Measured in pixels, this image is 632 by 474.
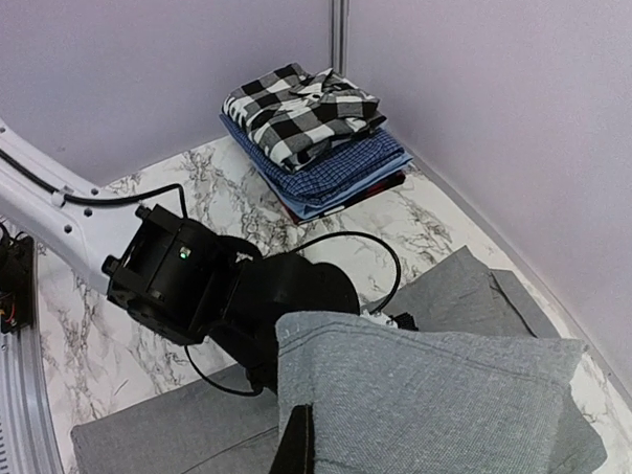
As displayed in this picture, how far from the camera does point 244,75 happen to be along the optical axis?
69.6cm

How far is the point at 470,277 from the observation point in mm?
456

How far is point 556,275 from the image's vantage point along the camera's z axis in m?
0.461

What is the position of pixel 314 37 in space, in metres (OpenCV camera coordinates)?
(-0.001, -0.438, 0.709)

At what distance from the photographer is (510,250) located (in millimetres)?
520

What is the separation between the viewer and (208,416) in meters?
0.370

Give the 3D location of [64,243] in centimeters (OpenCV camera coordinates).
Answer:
(-16.4, 0.4, 19.6)

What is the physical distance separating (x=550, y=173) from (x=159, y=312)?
48.7 centimetres

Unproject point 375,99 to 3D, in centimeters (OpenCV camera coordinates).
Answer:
(9.4, -21.5, 53.5)

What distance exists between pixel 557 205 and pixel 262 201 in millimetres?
456

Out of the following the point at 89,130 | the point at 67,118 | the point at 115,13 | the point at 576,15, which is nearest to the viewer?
the point at 576,15

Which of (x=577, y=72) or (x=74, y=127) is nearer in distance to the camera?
(x=577, y=72)

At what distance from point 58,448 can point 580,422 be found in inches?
27.00

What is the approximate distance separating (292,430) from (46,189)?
0.223m

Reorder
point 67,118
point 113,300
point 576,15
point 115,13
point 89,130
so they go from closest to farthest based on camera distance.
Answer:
point 113,300 < point 576,15 < point 115,13 < point 67,118 < point 89,130

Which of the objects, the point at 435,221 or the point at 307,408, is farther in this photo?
the point at 435,221

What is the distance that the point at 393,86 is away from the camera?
65.1 cm

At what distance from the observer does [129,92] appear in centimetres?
58.6

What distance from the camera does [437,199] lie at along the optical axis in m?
0.591

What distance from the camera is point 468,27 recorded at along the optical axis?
17.05 inches

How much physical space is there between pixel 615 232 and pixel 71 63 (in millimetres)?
875

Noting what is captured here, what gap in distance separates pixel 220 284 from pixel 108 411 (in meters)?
0.289

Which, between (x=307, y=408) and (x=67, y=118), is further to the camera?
(x=67, y=118)
